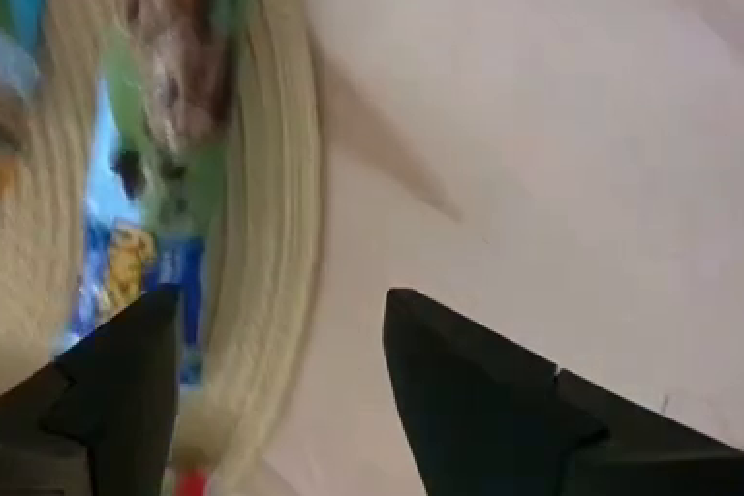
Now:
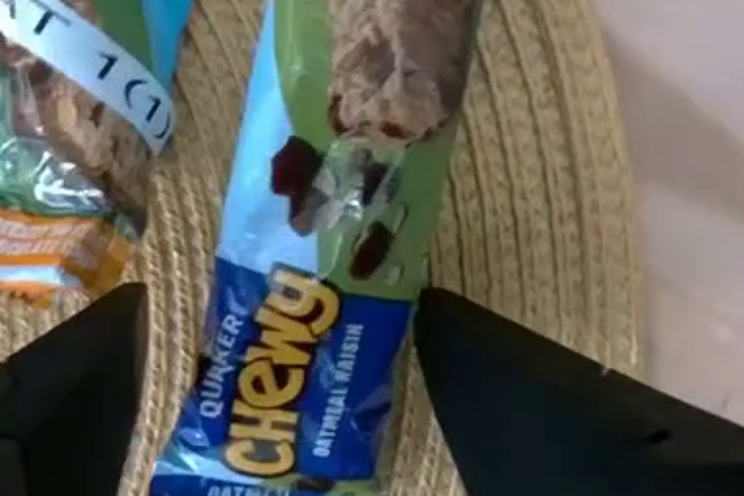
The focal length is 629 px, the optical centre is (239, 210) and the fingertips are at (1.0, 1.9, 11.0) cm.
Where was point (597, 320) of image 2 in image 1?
[297, 236]
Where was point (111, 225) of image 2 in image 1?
out of view
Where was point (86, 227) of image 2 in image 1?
out of view
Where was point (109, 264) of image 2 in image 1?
out of view
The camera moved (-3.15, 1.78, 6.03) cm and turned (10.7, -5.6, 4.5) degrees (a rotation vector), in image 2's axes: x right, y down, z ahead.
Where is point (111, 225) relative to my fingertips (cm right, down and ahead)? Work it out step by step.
Same point in image 1: out of view, so can't triangulate
Estimated depth ≈ 10.5 cm
Right of the camera = (x - centre x) * depth / focal length = (111 - 239) * 10.5 / 629 = -2.1 cm
Down from the camera = (y - centre y) * depth / focal length = (225 - 210) * 10.5 / 629 = 0.3 cm
From the fingertips = (right, down, depth) - fingertips = (-2.1, 0.3, 10.5) - (1.0, 1.9, 11.0) = (-3.1, -1.6, -0.5) cm
Would the fingertips close on that exact spot? maybe
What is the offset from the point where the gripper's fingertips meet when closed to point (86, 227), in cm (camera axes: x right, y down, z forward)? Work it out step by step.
Same point in image 1: out of view, so can't triangulate
Estimated depth ≈ 10.4 cm
Right of the camera = (x - centre x) * depth / focal length = (86 - 239) * 10.4 / 629 = -2.5 cm
Down from the camera = (y - centre y) * depth / focal length = (227 - 210) * 10.4 / 629 = 0.3 cm
From the fingertips = (right, down, depth) - fingertips = (-2.5, 0.3, 10.4) - (1.0, 1.9, 11.0) = (-3.5, -1.6, -0.6) cm
Would the fingertips close on that exact spot? maybe
